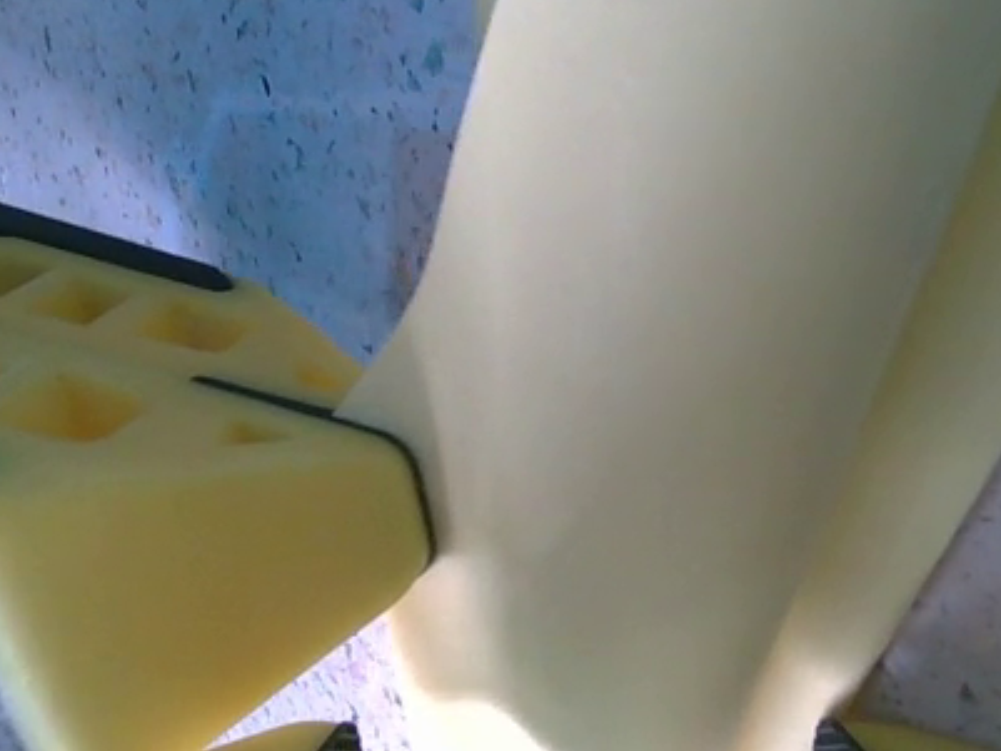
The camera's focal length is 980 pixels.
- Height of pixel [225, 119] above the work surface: 0 in
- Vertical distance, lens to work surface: 3 in
